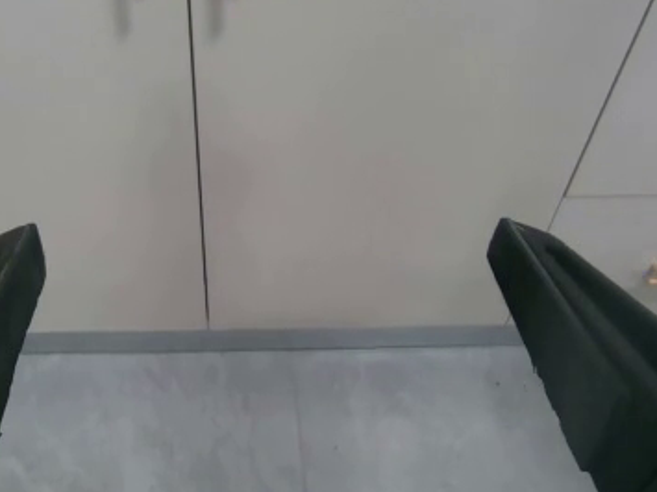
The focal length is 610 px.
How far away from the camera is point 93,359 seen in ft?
2.724

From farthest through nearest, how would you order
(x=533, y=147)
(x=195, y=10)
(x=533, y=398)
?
(x=533, y=398), (x=533, y=147), (x=195, y=10)

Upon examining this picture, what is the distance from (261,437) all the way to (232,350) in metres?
0.144

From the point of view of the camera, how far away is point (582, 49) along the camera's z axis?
1.946ft

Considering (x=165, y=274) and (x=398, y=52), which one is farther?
(x=165, y=274)

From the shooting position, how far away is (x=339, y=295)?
778mm

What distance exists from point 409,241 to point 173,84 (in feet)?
1.094

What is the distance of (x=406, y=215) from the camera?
27.55 inches

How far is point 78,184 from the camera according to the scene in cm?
59.7

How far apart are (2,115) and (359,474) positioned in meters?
0.599

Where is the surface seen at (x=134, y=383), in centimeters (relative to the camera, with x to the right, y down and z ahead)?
(-27.9, 19.8, 81.3)

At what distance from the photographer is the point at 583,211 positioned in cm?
73.7

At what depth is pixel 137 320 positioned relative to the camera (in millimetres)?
754

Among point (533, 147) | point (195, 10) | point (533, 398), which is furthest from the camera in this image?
point (533, 398)

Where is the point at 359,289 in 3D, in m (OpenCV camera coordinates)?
(0.035, 0.056, 0.775)

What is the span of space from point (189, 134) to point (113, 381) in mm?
418

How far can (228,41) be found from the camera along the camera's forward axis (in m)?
0.527

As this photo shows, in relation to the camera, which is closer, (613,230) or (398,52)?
(398,52)

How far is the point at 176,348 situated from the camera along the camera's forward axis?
85.2cm

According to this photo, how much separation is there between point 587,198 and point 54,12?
1.937 feet

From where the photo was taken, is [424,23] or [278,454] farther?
[278,454]

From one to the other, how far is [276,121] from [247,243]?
163 millimetres

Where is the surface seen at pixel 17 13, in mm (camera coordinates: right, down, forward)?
(-264, -199, 475)
